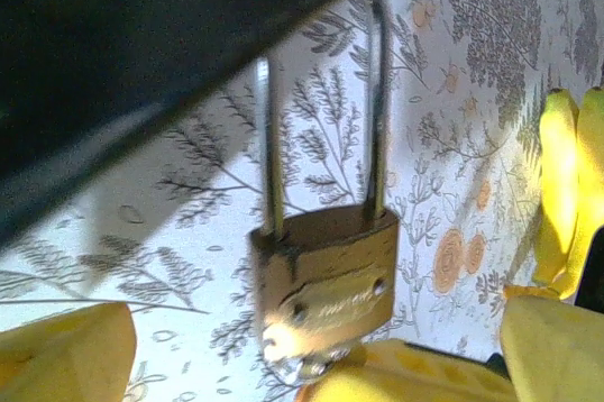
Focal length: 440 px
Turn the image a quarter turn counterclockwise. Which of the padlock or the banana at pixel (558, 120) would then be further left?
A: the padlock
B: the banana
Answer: B
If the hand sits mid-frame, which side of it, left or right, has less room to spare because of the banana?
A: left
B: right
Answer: B
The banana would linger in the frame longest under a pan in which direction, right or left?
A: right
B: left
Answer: A
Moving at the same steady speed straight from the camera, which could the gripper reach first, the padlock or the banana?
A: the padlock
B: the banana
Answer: A
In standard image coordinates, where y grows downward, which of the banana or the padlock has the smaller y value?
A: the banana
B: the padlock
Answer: A
